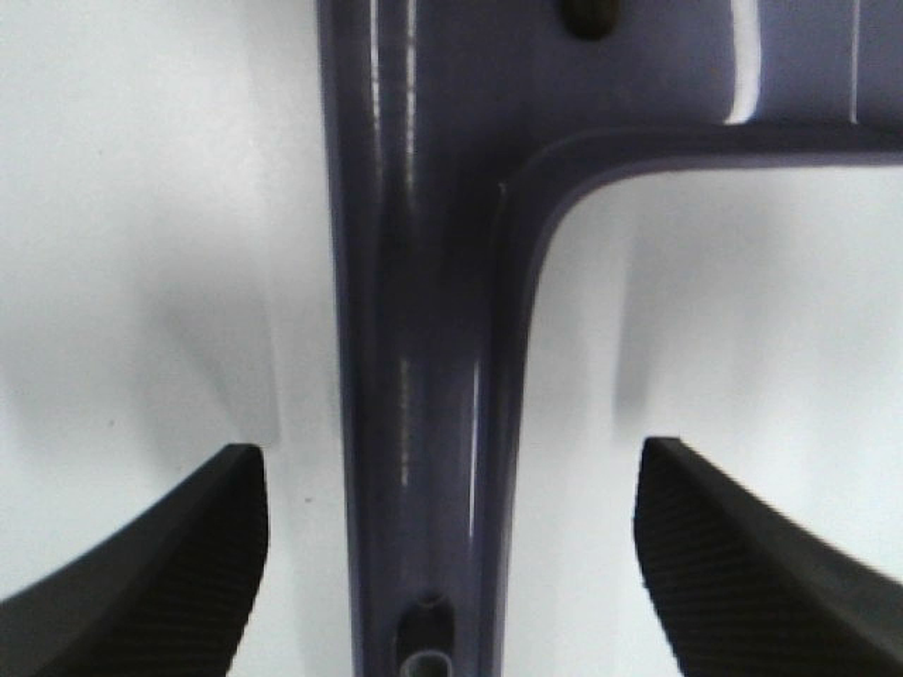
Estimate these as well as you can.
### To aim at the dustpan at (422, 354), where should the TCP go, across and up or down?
Left by 0.5 centimetres, up by 1.7 centimetres.

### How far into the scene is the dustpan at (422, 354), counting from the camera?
13.2 centimetres.

